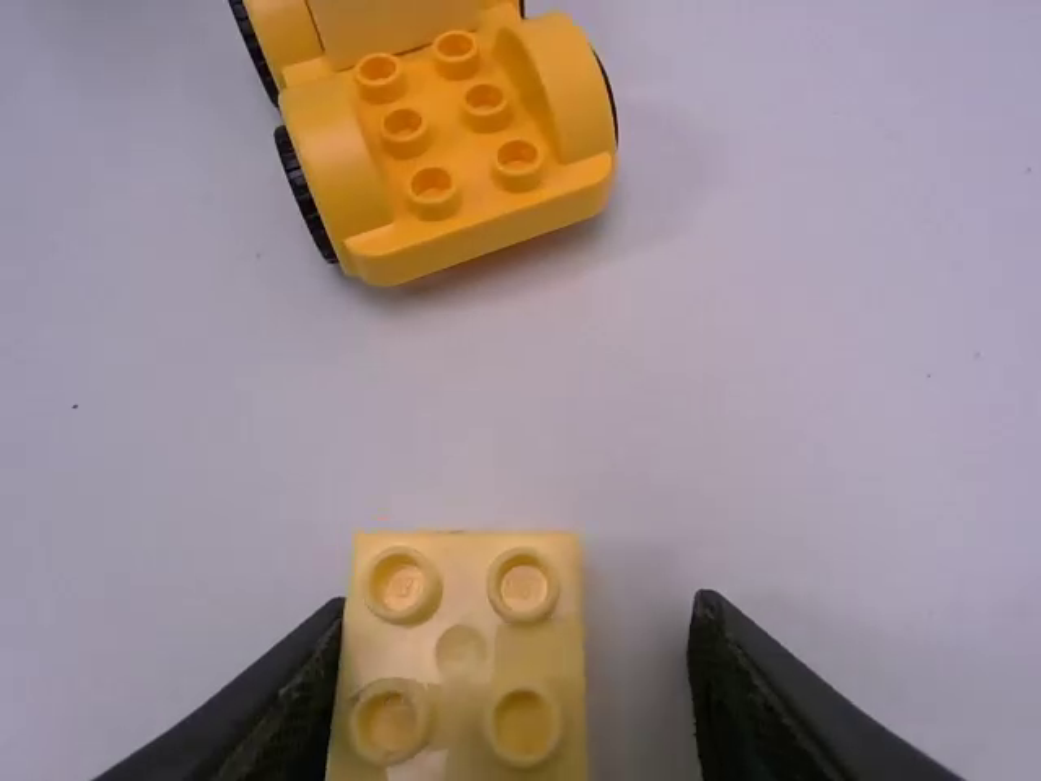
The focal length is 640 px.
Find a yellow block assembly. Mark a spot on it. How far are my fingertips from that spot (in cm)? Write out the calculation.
Where the fingertips would meet: pixel (527, 632), depth ≈ 9.5 cm
Yellow block assembly: pixel (449, 134), depth ≈ 11.8 cm
Forward = object depth − fingertip depth = 11.8 − 9.5 = 2.3 cm
Right of the fingertips ≈ -1.4 cm
Down from the fingertips ≈ -8.4 cm
Total distance = √(forward² + right² + down²) = √(2.3² + (-1.4)² + (-8.4)²) = 8.8 cm
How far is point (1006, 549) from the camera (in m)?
0.10
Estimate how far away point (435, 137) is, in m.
0.12
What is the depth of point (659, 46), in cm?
16.0
